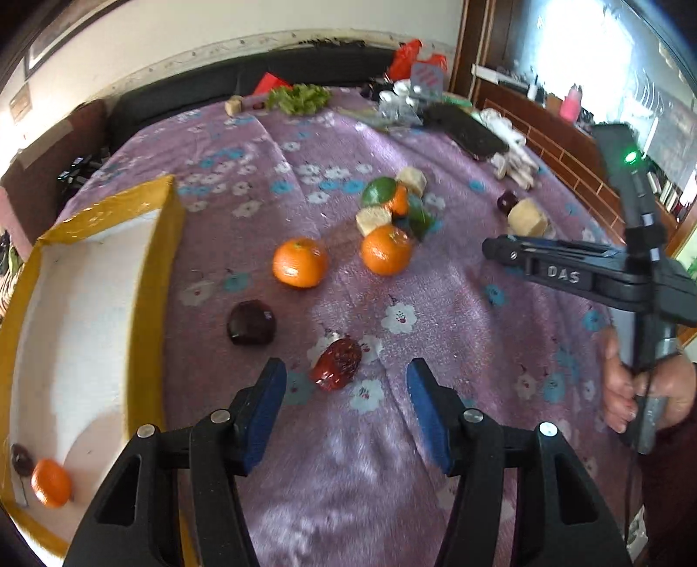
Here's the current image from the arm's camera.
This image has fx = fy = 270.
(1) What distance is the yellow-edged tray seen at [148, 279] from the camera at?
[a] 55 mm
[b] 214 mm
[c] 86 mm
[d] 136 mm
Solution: [d]
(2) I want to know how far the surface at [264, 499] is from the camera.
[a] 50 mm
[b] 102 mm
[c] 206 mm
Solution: [b]
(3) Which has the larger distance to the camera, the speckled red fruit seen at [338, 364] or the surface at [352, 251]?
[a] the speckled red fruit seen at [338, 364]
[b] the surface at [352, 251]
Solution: [b]
